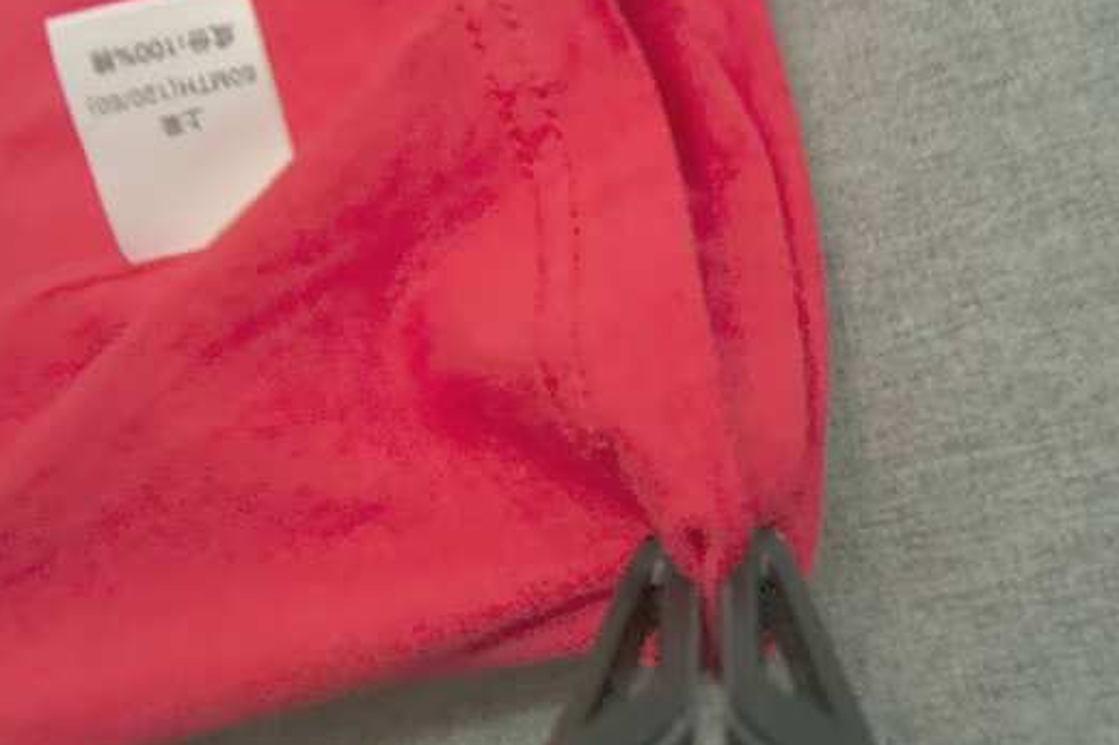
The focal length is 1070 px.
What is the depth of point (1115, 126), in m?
0.125
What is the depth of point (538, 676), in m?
0.124
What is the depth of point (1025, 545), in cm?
11.2
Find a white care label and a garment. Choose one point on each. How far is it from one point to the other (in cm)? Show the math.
White care label: pixel (167, 80), depth ≈ 13.6 cm
Garment: pixel (167, 480), depth ≈ 13.7 cm
Difference in the image plane ≈ 5.1 cm
Depth difference = 13.7 − 13.6 = 0.1 cm
Distance = √(difference in the image plane² + depth difference²) = √(5.1² + 0.1²) = 5.1 cm
